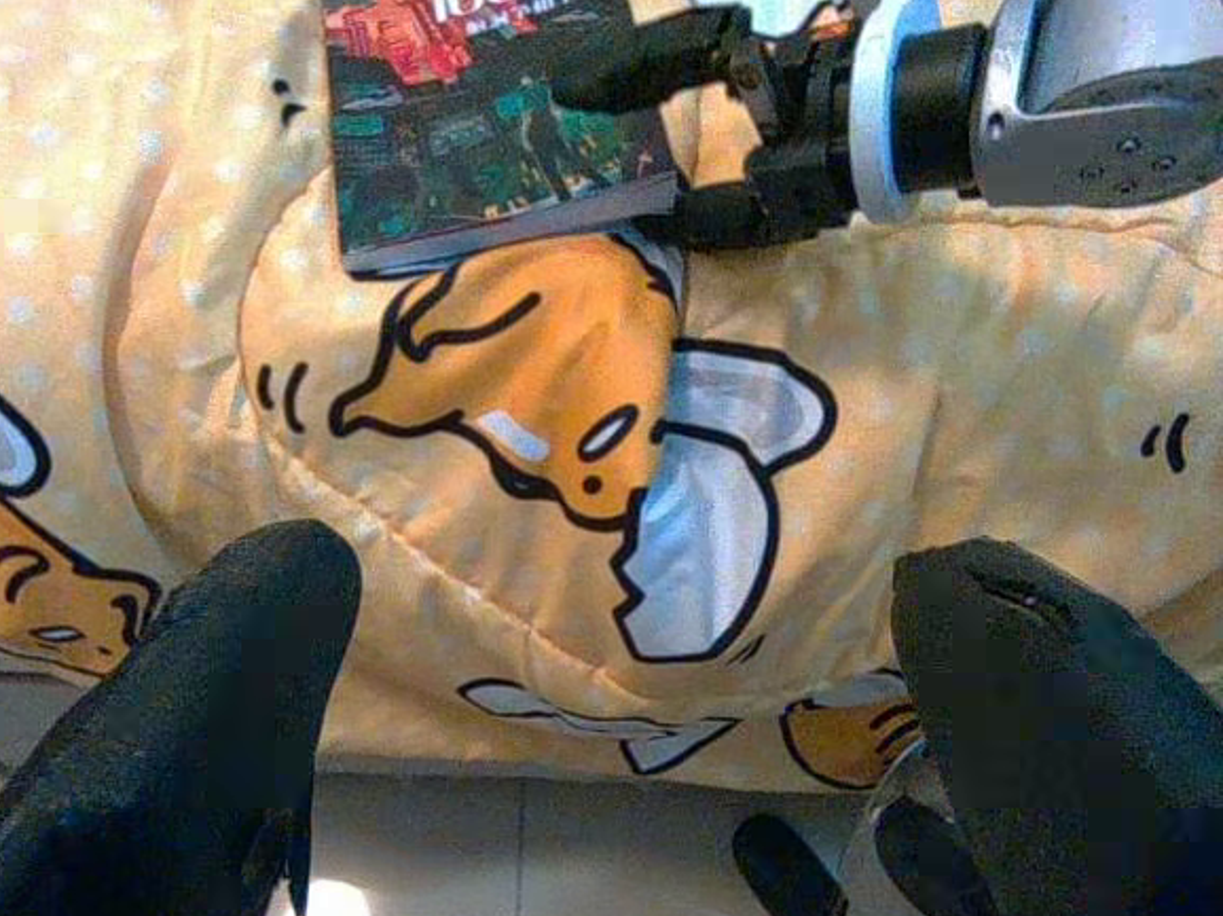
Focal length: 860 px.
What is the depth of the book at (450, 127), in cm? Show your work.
True size ~ 14.2 cm
Opposite edges: (334, 135), (659, 114)
Size in the image = sqrt((659 - 334)**2 + (135 - 114)**2) = 326 px
Depth = focal length * true size / size in the image = 860 * 14.2 / 326 = 37.5 cm
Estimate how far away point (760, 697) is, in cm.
41.7
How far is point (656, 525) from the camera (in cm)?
33.7
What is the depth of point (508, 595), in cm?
38.6
